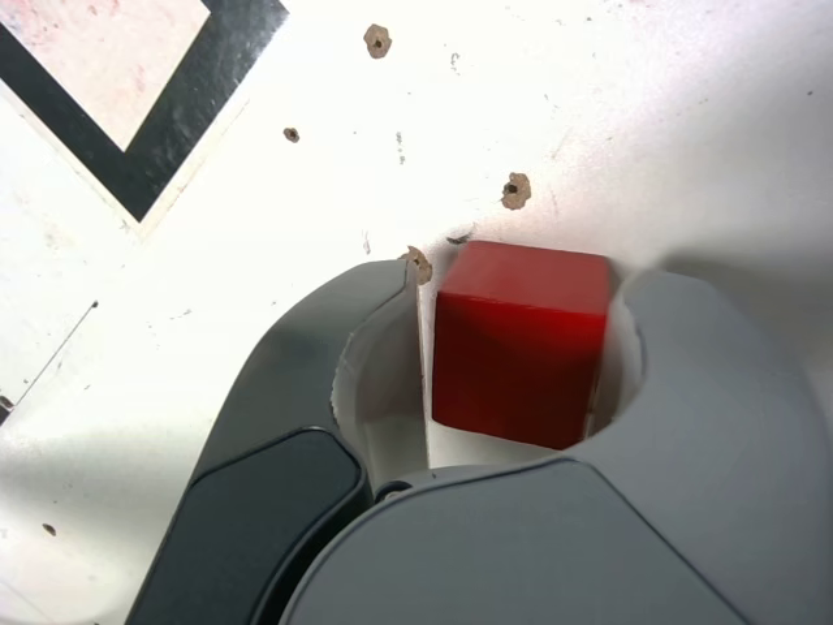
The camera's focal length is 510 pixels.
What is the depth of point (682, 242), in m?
0.136
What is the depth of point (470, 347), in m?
0.121
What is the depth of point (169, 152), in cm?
17.2
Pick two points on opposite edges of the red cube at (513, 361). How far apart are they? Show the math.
True span ≈ 5.3 cm
Opposite edges: (501, 437), (532, 248)
Span in pixels = √((532 − 501)² + (437 − 248)²) = 192 px
